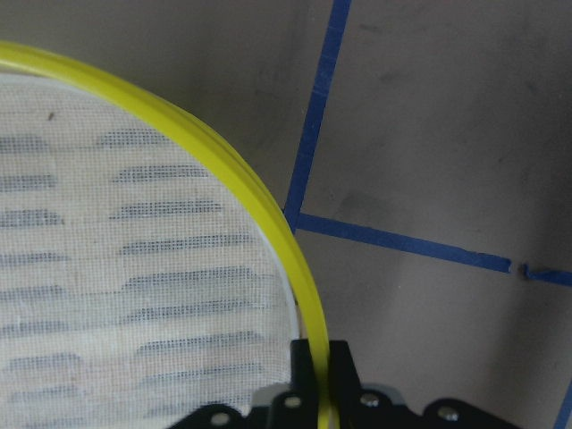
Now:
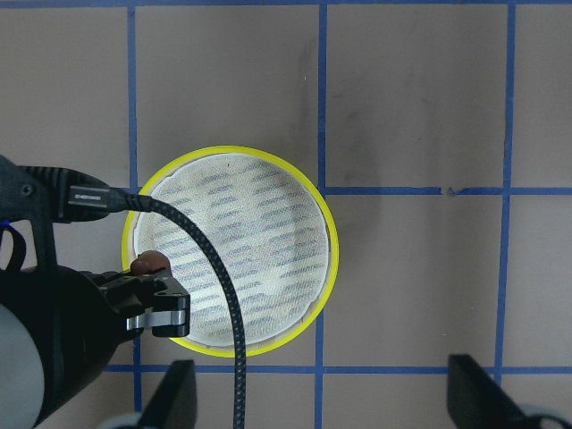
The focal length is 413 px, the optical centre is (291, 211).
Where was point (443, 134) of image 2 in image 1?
[544, 162]
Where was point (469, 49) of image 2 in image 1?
out of view
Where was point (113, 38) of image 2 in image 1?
out of view
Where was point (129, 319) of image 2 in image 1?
moved
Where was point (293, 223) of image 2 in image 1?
[211, 316]
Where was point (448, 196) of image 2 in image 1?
[518, 278]
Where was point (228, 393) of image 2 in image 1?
out of view
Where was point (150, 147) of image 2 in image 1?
out of view
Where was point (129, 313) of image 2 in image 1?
moved
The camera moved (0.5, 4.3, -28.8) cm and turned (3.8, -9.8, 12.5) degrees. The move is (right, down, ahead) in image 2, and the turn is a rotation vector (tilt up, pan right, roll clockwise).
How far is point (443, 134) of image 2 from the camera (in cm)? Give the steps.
Same point in image 1: (544, 162)
Lens distortion: small
Without the rotation = (544, 162) rotated by (-3.8, 9.8, -12.5) degrees = (633, 117)
Shift in x = 633 - 443 = 190 px
Pixels from centre = 633 - 291 = 342 px
Depth = (focal length * move right - pixels from centre * move ahead) / shift = (413 * 0.5 - 342 * (-28.8)) / 190 = (206.5 - (-9849.6)) / 190 = 10056.1 / 190 = 52.9 cm
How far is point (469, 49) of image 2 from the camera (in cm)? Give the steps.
Same point in image 1: out of view, so can't triangulate
Depth by eye: about 52.1 cm
